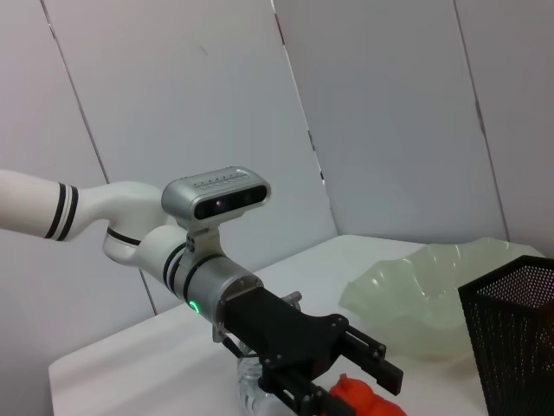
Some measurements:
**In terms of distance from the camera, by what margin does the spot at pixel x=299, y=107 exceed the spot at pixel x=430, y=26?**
About 345 mm further away.

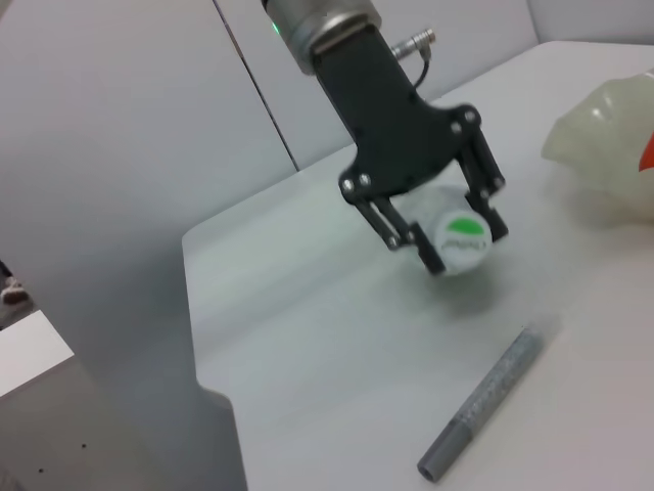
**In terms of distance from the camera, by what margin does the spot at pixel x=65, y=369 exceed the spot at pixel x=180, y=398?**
About 215 mm further away.

